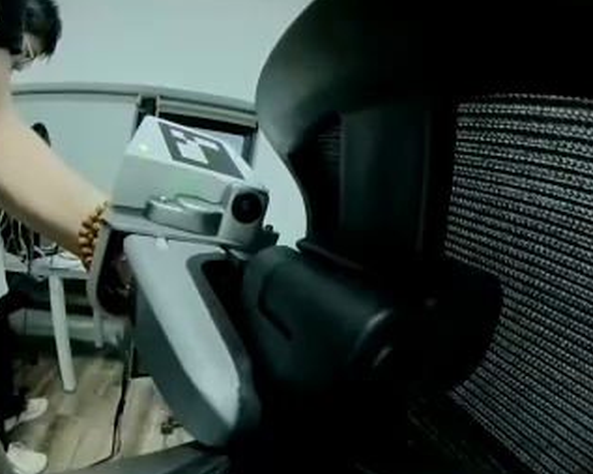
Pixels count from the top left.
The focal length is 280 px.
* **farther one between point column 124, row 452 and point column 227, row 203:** point column 124, row 452
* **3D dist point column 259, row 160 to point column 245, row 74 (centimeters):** 62
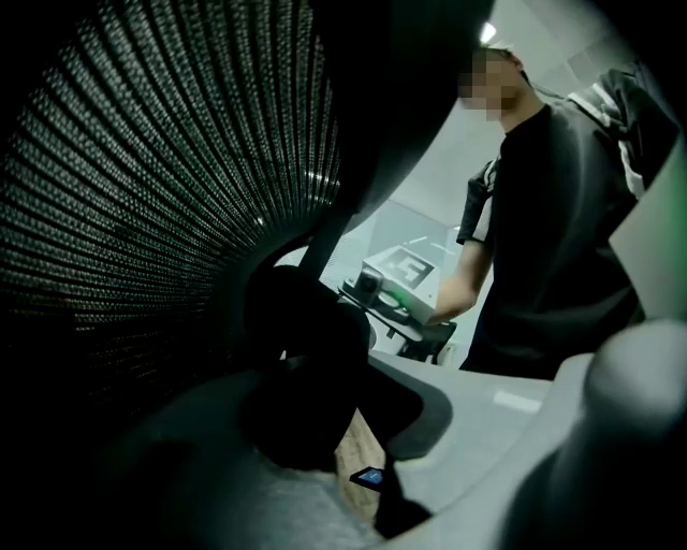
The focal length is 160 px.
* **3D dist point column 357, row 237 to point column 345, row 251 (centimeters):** 26
